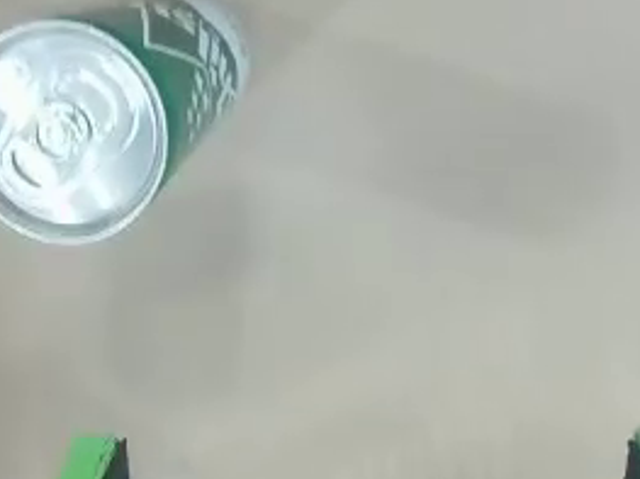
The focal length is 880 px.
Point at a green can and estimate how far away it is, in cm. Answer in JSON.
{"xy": [83, 110], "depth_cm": 19.3}
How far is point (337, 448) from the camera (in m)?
0.36
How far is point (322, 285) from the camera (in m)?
0.34
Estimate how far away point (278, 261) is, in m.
0.34
